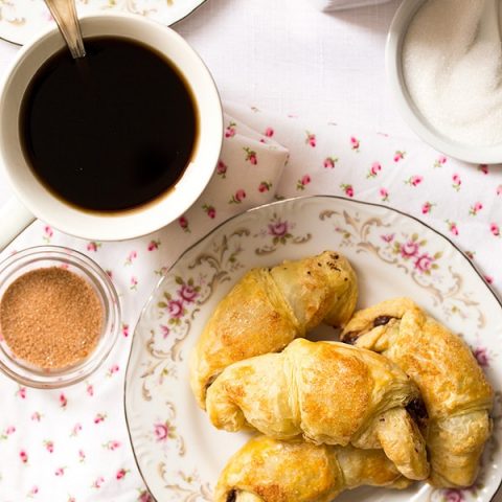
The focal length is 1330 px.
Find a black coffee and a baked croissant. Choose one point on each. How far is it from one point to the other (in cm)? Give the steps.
Black coffee: at (108, 124), depth ≈ 60.6 cm
Baked croissant: at (323, 400), depth ≈ 60.1 cm
Gap across the image ≈ 15.9 cm
Depth gap = 60.6 − 60.1 = 0.5 cm
Straight-line distance = √(gap across the image² + depth gap²) = √(15.9² + 0.5²) = 15.9 cm
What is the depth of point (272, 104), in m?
0.662
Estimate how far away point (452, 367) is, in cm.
62.1
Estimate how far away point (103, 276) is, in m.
0.657
